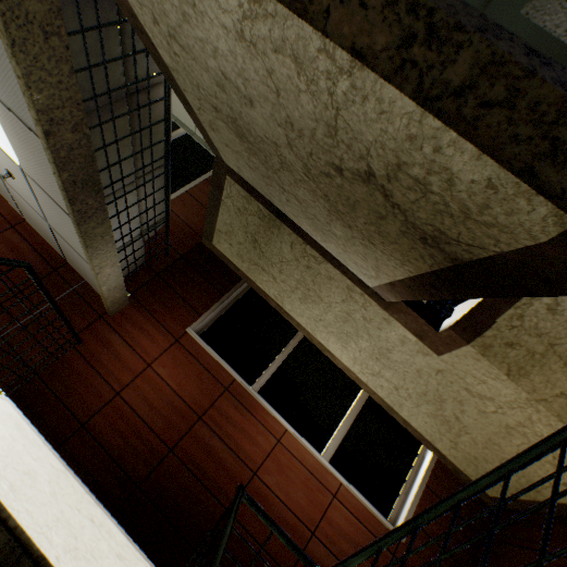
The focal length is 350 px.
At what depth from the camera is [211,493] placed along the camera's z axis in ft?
14.7

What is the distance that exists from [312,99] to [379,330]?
3.55 meters

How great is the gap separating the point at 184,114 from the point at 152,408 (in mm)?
5534

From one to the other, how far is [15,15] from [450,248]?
234 cm

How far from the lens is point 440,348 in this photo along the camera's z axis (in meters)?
3.93

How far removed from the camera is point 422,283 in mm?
2277

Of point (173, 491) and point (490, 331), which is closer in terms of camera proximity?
point (490, 331)

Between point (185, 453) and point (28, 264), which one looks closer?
point (28, 264)

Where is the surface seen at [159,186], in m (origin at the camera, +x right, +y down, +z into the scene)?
(-1.56, -1.23, 4.26)

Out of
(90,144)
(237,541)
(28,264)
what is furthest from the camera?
(237,541)

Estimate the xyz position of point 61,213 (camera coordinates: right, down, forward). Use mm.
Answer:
(-2318, -736, 3553)

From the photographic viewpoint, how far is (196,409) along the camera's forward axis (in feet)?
15.9

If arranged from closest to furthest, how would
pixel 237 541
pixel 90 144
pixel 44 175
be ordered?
pixel 90 144, pixel 44 175, pixel 237 541

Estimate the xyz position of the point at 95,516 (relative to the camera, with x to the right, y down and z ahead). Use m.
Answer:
(-1.83, 2.24, 3.53)

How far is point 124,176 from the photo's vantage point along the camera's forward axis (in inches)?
137

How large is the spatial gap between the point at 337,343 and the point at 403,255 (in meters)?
3.33

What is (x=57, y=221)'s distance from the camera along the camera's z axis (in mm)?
3908

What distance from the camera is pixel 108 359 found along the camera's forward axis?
4.78m

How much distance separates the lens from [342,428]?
5.41 meters

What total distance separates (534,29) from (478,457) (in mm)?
5457

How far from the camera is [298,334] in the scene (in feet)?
19.2

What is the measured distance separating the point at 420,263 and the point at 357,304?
7.87ft

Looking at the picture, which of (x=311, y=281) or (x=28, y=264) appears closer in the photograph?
(x=28, y=264)
